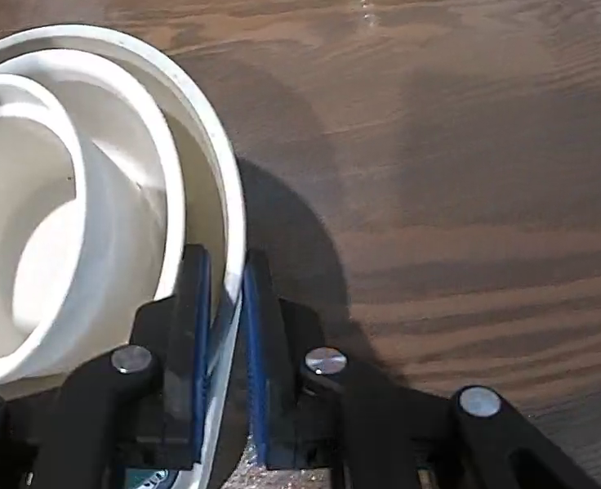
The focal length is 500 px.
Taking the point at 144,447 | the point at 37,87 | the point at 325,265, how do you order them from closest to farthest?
1. the point at 144,447
2. the point at 37,87
3. the point at 325,265

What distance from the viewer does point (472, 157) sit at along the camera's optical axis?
0.631 ft

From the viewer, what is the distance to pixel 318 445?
0.247ft

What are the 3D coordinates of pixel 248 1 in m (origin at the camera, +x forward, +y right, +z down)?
(0.225, -0.024, -0.119)

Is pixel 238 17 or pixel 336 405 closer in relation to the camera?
pixel 336 405

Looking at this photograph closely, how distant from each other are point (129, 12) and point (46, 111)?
0.144 metres

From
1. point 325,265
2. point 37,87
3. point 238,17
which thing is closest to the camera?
point 37,87

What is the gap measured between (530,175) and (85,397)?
179mm

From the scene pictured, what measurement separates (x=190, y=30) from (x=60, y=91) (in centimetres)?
11.1

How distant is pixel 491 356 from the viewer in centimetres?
17.1

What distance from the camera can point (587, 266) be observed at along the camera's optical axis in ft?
0.575

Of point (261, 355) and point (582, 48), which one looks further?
point (582, 48)

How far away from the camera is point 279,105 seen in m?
0.206

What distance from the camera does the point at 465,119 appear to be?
0.197 metres

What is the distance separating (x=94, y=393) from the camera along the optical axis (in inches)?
2.80

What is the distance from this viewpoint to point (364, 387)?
7.9 cm

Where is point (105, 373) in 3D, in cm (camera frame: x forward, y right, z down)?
(7.6, -3.0, 2.2)

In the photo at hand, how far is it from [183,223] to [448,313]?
108mm

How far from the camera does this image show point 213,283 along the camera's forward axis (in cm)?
12.2

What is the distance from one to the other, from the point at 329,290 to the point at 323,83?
8.9 cm

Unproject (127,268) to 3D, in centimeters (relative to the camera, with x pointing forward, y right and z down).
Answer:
(11.6, -4.1, 0.7)

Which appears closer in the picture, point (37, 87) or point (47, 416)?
point (47, 416)

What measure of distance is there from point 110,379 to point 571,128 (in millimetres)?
199
